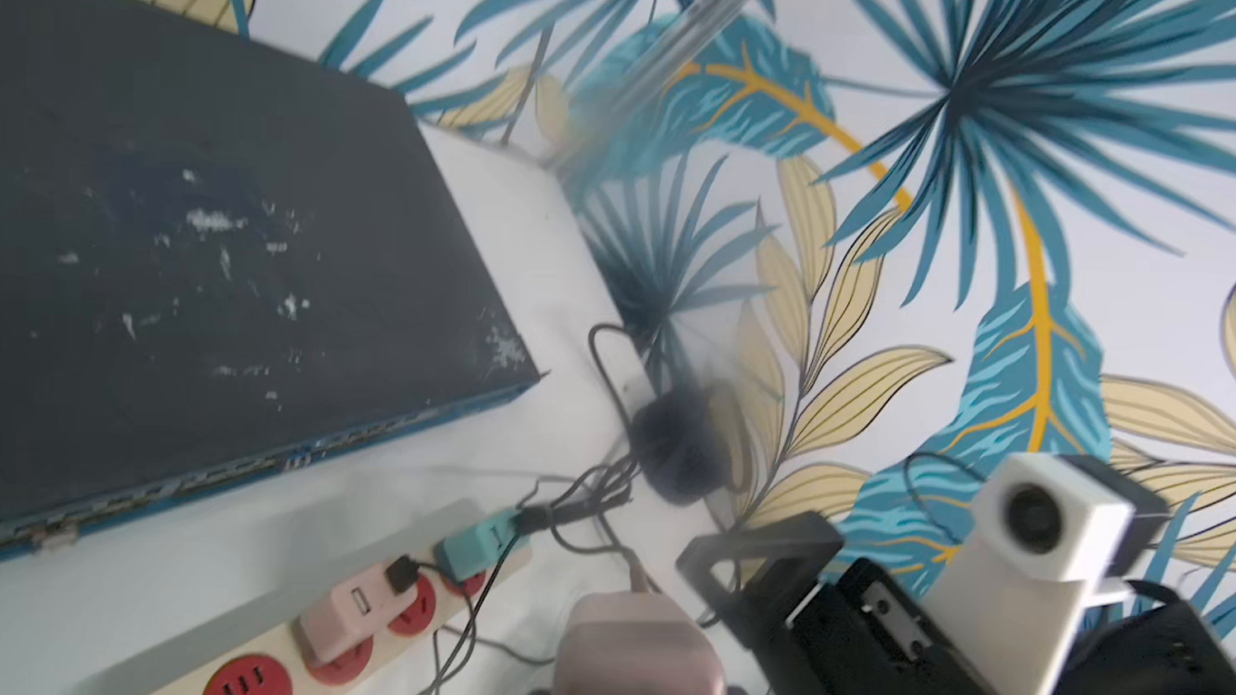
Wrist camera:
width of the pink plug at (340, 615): 2.8 cm
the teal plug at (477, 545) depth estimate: 33.1 cm
